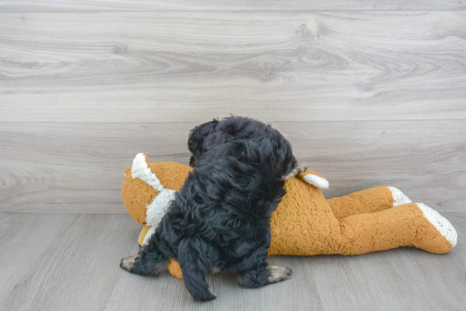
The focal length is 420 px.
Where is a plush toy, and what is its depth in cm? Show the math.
Pixel: (302, 215)
Endpoints: (121, 191), (454, 234)
Span in the image = √((454 − 121)² + (234 − 191)²) = 336 px
Actual span ≈ 60.0 cm
Depth = focal length × actual span ÷ span in the image = 420 × 60.0 ÷ 336 = 75.0 cm
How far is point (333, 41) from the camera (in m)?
0.86
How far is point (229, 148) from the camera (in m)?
0.67
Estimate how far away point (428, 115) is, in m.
0.89
